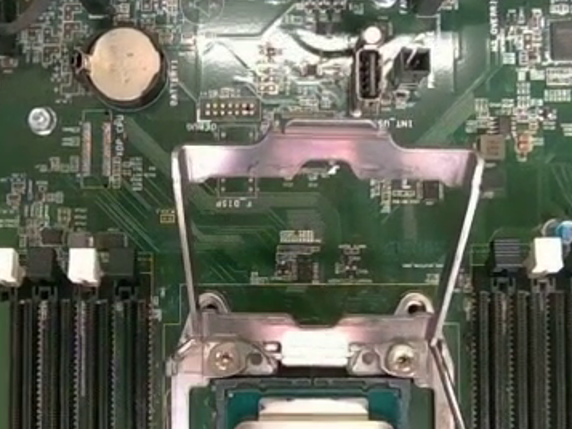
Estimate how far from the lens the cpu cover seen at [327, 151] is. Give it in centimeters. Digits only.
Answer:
17.4
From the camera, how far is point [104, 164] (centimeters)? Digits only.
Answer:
17.5
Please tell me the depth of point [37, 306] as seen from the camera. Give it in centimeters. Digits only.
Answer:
16.8
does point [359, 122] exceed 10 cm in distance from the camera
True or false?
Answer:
True.
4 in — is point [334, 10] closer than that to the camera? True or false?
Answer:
False.
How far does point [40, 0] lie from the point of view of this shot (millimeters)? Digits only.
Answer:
162
